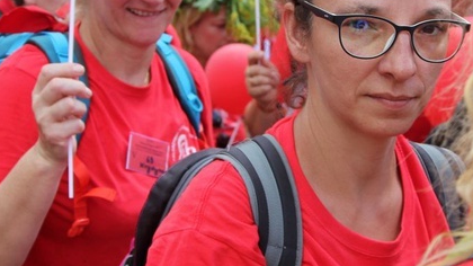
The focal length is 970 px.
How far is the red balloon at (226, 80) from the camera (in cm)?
460.2
